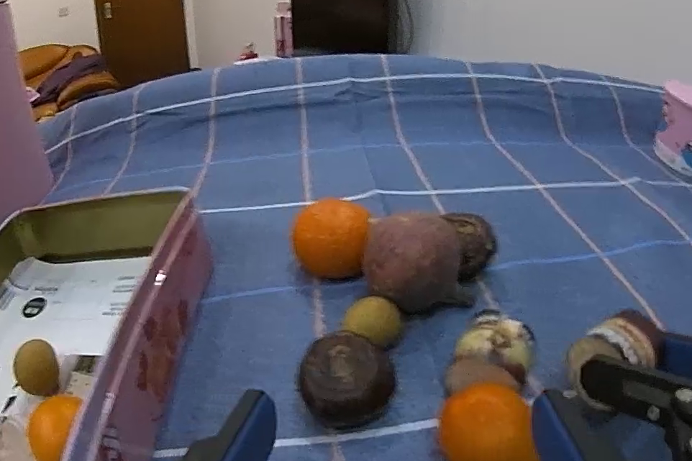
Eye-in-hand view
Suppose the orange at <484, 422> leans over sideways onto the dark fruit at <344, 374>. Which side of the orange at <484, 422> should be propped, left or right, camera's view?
left
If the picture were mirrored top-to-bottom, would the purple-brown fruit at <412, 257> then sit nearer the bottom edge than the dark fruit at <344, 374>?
yes
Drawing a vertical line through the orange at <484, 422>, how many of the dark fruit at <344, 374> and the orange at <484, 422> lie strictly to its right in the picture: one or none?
none
